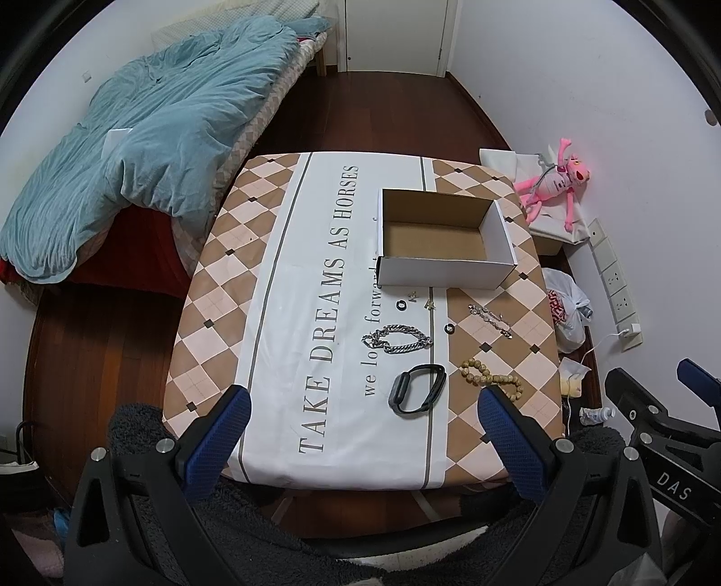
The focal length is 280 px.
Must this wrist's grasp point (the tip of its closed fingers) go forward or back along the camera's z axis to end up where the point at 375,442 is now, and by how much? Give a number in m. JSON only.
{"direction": "forward", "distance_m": 0.165}

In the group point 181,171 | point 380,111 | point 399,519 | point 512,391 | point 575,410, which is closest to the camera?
point 512,391

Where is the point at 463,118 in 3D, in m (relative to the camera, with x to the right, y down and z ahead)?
(0.659, -1.230, 1.416)

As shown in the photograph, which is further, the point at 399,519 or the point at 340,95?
the point at 340,95

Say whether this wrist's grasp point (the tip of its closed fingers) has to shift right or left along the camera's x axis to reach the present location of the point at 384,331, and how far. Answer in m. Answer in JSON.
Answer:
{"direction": "right", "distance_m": 0.028}

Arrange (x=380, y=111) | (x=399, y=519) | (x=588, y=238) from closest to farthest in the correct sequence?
1. (x=399, y=519)
2. (x=588, y=238)
3. (x=380, y=111)

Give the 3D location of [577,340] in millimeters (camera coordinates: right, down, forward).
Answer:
(692, 109, 692)

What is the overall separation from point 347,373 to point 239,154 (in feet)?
1.913

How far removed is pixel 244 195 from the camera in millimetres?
455

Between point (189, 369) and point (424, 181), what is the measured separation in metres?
0.502

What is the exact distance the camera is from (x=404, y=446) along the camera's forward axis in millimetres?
294

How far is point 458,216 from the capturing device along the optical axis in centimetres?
40.4

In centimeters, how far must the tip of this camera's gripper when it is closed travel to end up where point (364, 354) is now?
21.1

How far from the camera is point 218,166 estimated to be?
1.545 ft

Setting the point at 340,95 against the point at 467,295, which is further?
the point at 340,95

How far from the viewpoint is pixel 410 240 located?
41.1 centimetres

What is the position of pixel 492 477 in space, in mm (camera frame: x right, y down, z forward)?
(165, 217, 275)

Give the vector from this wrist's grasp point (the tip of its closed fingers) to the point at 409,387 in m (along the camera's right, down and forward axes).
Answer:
(0.057, 0.064, 0.193)

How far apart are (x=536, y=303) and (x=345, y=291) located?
29.4 centimetres

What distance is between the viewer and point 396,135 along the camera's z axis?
4.154 feet

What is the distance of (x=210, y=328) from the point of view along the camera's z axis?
349 mm

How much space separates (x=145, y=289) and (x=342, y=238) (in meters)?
0.632

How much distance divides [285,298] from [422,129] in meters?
1.433

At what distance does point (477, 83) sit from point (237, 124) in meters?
1.727

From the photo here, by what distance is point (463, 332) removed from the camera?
0.353 meters

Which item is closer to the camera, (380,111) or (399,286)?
(399,286)

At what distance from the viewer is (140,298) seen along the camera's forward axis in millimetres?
874
